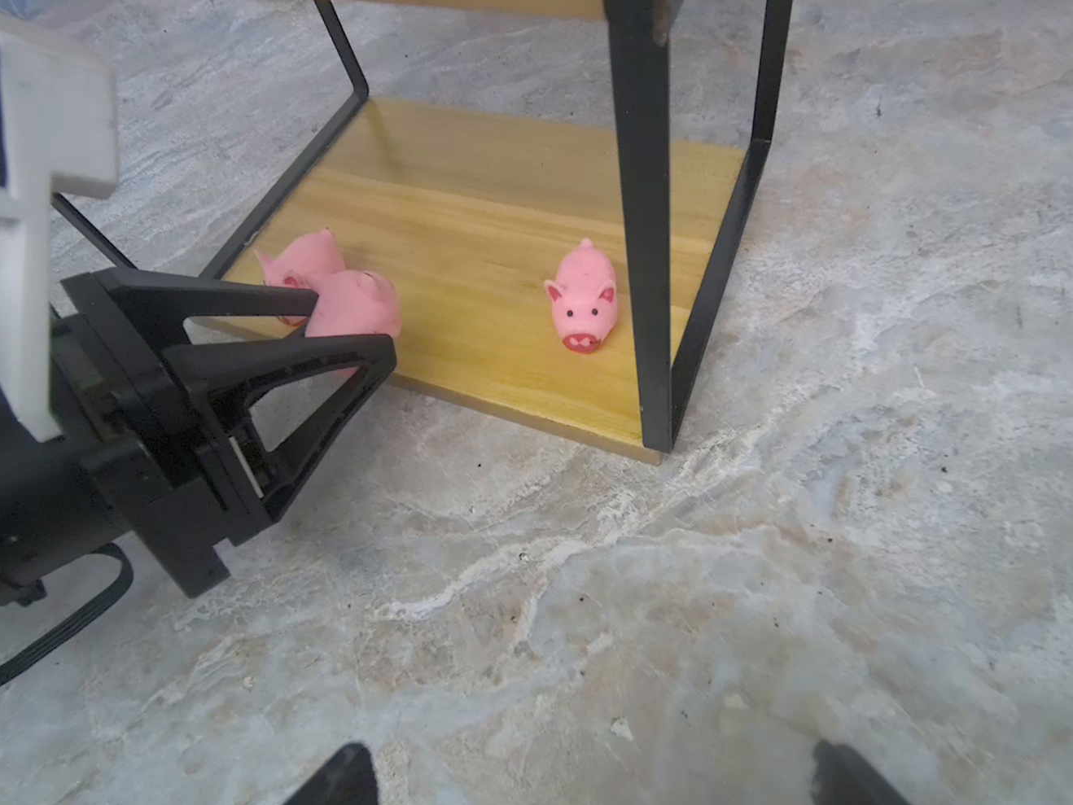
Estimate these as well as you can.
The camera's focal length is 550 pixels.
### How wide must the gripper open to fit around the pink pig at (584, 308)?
About 3.0 cm across.

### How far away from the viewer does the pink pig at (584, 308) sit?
Depth: 24.8 cm.

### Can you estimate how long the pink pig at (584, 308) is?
Roughly 4.6 cm at its longest.

